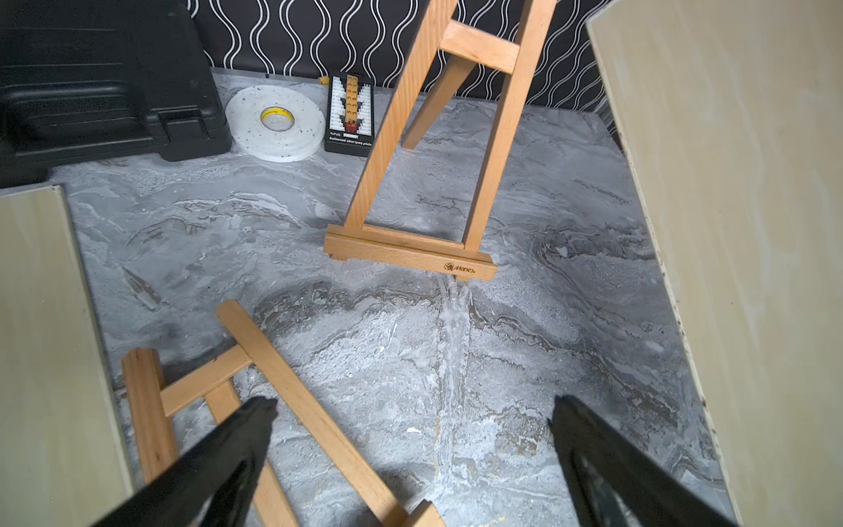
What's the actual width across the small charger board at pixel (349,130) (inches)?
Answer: 2.5
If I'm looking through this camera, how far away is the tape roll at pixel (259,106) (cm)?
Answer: 39.3
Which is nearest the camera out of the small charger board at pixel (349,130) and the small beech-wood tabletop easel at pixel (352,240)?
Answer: small beech-wood tabletop easel
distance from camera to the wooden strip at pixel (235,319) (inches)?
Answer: 10.1
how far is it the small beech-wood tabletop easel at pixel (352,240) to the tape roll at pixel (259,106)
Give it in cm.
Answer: 24.2
